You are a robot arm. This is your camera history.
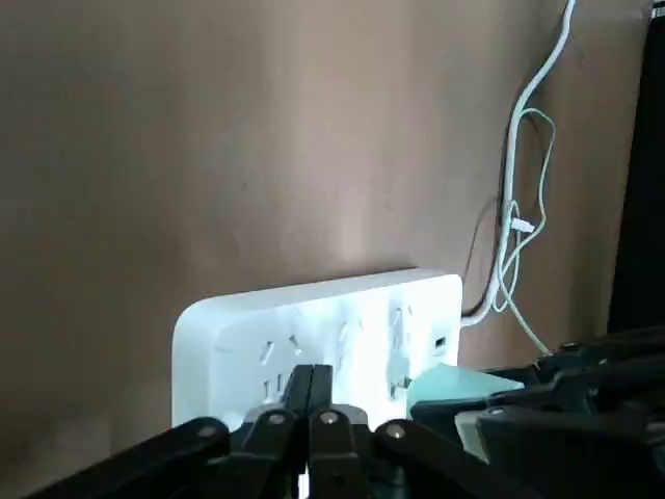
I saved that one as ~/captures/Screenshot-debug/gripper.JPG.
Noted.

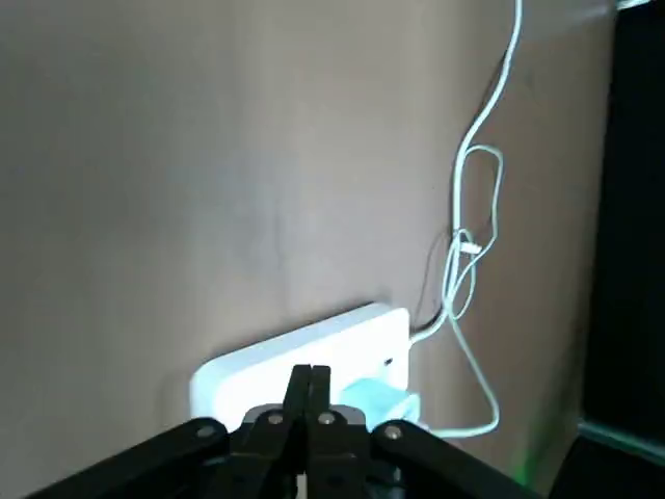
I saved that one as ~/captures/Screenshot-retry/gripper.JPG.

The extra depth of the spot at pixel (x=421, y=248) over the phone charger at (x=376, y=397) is 0.12 m.
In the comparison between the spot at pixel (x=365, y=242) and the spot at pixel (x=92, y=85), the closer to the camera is the spot at pixel (x=92, y=85).
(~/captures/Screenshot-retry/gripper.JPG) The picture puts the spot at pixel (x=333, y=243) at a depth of 0.31 m.
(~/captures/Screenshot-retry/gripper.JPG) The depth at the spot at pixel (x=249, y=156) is 0.24 m.
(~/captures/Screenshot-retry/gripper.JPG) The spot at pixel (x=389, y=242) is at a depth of 0.36 m.
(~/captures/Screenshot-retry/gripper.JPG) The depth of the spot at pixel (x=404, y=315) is 0.34 m.
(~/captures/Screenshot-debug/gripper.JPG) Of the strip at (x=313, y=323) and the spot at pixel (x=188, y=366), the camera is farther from the strip at (x=313, y=323).
